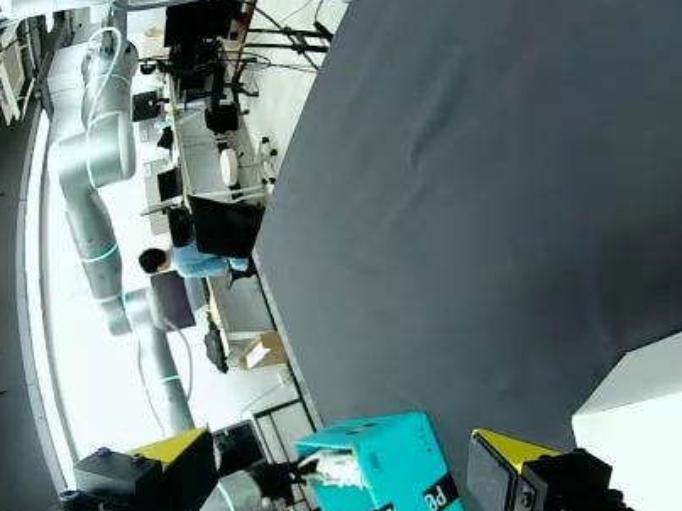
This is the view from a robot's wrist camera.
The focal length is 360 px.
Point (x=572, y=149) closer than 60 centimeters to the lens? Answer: Yes
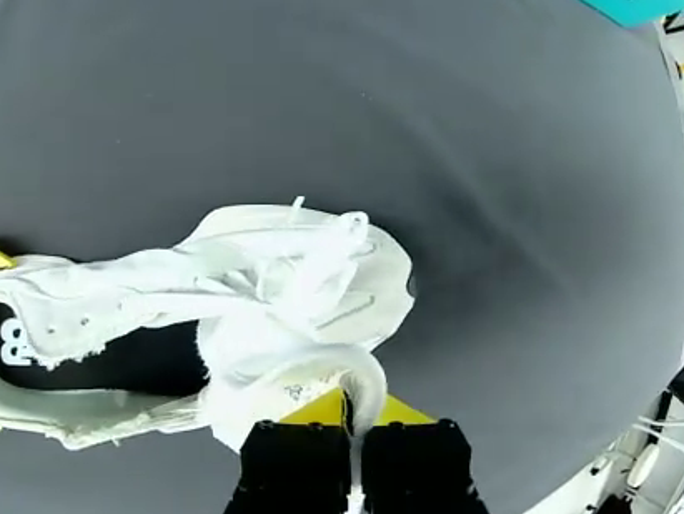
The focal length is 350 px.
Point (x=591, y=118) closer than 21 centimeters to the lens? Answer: No
